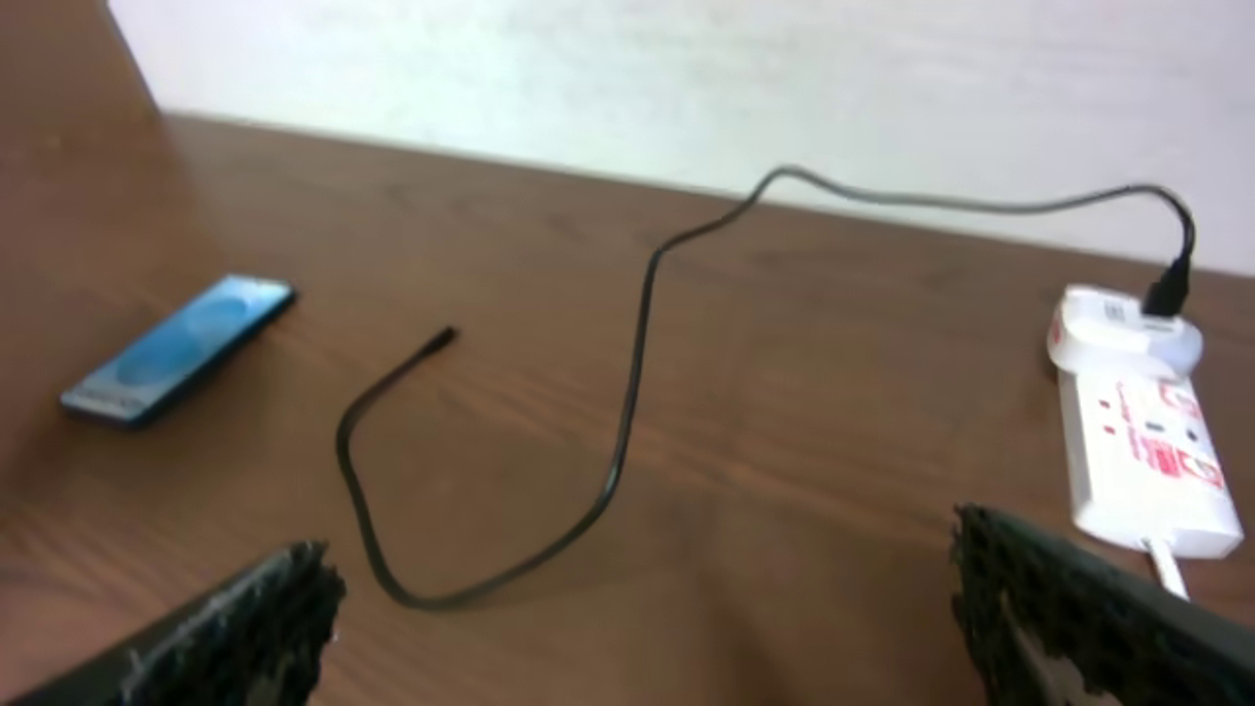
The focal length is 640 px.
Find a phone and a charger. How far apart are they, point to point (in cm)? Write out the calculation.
Phone: pixel (183, 348), depth ≈ 45.9 cm
Charger: pixel (634, 375), depth ≈ 42.9 cm
Difference in the image plane ≈ 32.8 cm
Depth difference = 45.9 - 42.9 = 3.0 cm
Total distance = sqrt(difference in the image plane^2 + depth difference^2) = sqrt(32.8^2 + 3.0^2) = 32.9 cm
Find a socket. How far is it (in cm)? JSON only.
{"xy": [1148, 432], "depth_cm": 33.8}
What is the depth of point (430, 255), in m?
0.56
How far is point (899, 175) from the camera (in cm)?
56.4
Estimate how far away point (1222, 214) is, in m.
0.48
